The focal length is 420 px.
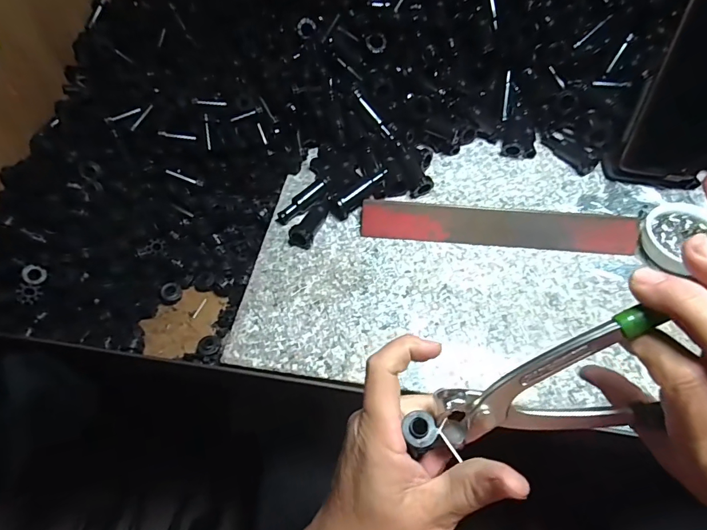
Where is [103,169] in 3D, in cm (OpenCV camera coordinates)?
(-25.6, -9.8, 43.1)

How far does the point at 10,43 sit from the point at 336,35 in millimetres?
326

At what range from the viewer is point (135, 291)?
40.6cm

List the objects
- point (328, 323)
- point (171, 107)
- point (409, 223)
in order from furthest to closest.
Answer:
point (171, 107), point (409, 223), point (328, 323)

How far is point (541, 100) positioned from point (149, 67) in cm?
45.4

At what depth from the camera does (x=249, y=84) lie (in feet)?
1.606

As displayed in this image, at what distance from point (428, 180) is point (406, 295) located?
0.132 m

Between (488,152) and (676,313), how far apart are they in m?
0.352

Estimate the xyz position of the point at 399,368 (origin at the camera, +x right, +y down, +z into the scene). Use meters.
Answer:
(0.025, 0.056, 0.224)

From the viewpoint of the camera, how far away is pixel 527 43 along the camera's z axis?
18.78 inches

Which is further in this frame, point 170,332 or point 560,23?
point 560,23

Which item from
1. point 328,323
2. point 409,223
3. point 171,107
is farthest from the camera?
point 171,107

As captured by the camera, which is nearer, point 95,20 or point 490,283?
point 490,283

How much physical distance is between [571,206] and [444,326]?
20.2 cm

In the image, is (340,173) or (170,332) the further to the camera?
(340,173)

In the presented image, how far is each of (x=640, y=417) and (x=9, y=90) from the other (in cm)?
57.8

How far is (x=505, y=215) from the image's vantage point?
403 mm

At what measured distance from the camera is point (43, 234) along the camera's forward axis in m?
0.399

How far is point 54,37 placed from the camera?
451mm

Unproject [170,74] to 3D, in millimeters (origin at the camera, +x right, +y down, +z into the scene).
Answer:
(-210, -218, 479)

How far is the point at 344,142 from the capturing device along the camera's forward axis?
463 mm

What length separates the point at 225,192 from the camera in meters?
0.458

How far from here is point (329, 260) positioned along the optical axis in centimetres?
40.4
